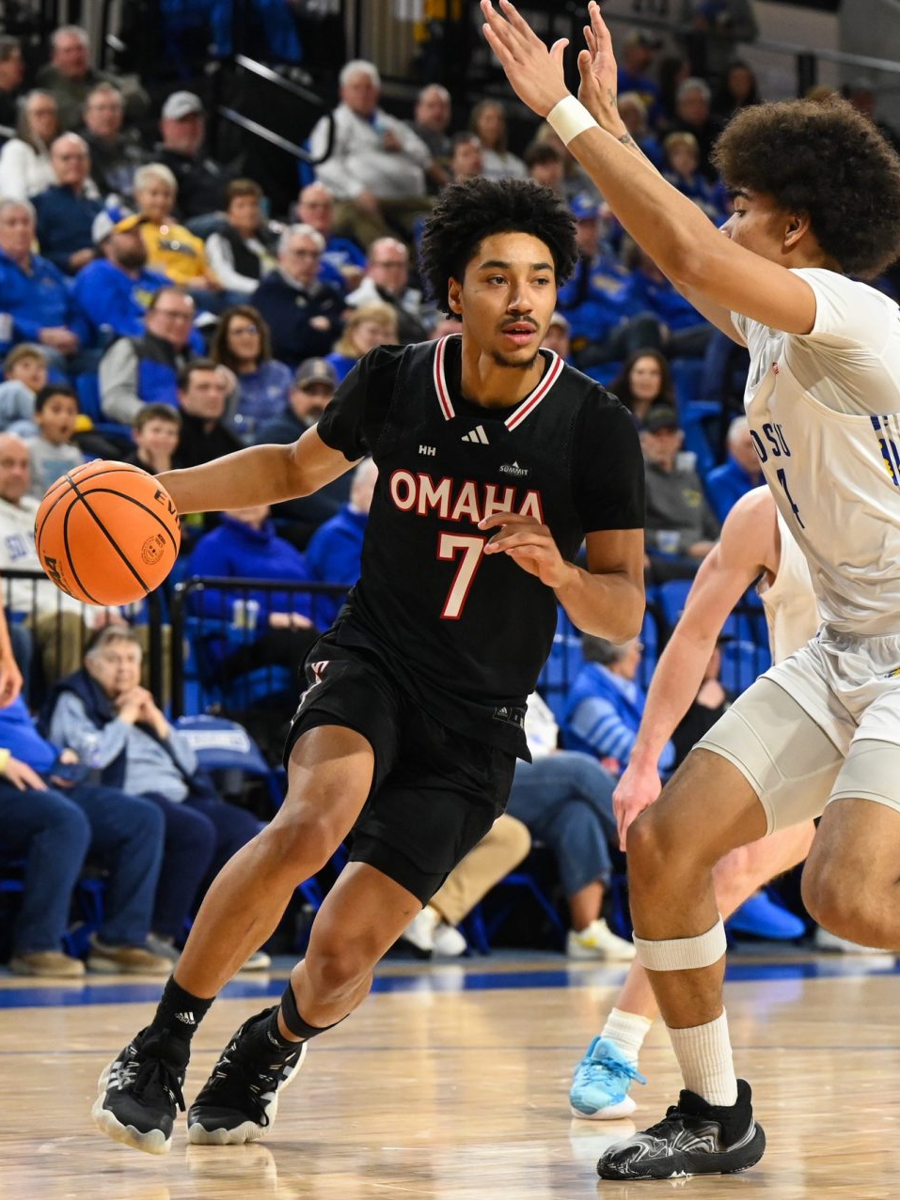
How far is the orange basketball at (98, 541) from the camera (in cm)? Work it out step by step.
Edge pixels: (34, 532), (180, 532)
True size ≈ 29.6 cm
Size in the image = 180 − 34 = 146 px
Focal length ≈ 2190 px
Depth = focal length × true size / size in the image = 2190 × 29.6 / 146 = 444.0 cm
